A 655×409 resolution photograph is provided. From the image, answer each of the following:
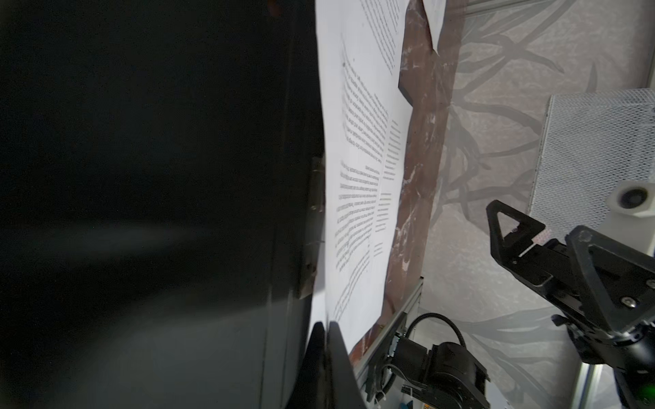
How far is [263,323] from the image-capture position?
0.478 ft

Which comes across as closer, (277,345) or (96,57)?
(96,57)

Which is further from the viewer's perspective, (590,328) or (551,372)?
(551,372)

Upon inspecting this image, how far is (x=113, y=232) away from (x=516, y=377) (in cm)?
87.0

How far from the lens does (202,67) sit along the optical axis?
90 mm

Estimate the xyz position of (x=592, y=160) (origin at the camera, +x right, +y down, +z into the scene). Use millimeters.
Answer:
(596, -89, 513)

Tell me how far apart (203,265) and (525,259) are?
352 mm

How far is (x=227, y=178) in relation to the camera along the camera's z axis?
0.108m

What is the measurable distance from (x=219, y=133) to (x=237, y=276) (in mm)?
69

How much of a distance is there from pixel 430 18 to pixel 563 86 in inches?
17.83

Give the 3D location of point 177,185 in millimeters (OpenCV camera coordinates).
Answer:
(-59, -7, 91)

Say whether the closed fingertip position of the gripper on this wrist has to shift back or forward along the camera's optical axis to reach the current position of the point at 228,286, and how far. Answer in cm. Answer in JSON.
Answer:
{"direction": "forward", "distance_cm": 2.4}

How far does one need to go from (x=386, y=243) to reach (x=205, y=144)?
0.285 meters

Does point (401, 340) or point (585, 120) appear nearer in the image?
point (401, 340)

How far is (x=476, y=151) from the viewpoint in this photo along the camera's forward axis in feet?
2.068

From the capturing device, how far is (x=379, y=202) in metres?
0.274

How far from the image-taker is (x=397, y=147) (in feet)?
1.007

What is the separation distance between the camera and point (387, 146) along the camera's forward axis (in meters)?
0.266

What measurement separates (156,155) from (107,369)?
74 millimetres

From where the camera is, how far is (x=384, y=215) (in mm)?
303

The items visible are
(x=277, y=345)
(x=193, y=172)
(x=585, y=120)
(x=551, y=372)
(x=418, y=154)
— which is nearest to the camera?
(x=193, y=172)

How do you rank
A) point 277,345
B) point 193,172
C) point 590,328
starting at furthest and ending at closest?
1. point 590,328
2. point 277,345
3. point 193,172

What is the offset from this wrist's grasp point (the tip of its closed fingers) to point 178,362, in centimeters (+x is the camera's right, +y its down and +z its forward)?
(-6.6, 1.6, 0.9)

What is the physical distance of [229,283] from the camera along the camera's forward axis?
0.391 feet

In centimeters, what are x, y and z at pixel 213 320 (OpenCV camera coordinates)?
(-5.7, 5.5, 11.5)

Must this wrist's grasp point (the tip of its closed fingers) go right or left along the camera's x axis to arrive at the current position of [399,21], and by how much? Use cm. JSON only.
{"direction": "right", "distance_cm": 7.5}

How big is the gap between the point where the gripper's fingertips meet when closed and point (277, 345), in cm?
8.6
